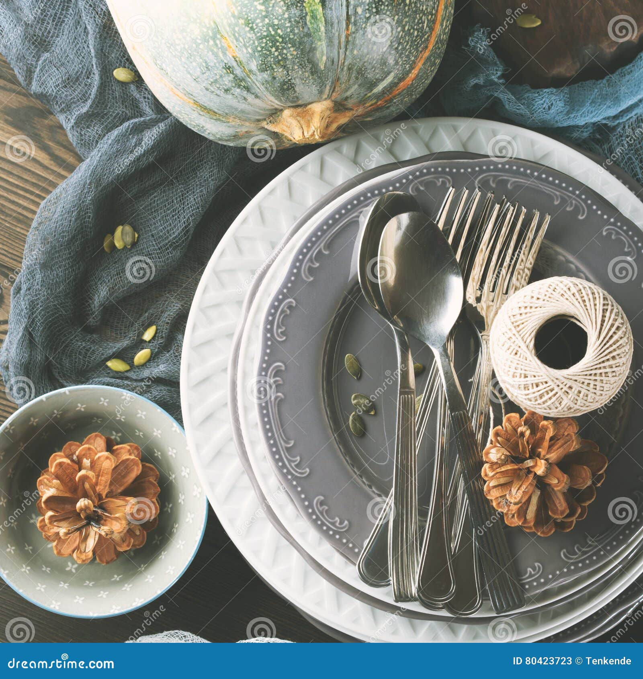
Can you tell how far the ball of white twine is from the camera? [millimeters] Roughly 410 millimetres.
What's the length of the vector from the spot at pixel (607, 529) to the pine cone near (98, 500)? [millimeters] It comes to 255 millimetres.
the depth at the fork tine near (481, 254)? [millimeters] Around 459 millimetres.
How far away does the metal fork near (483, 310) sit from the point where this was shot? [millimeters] I'd estimate 458 millimetres.
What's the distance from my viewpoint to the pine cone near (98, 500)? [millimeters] Looks like 502 millimetres.
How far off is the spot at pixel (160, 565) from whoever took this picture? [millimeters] Depth: 511 millimetres.
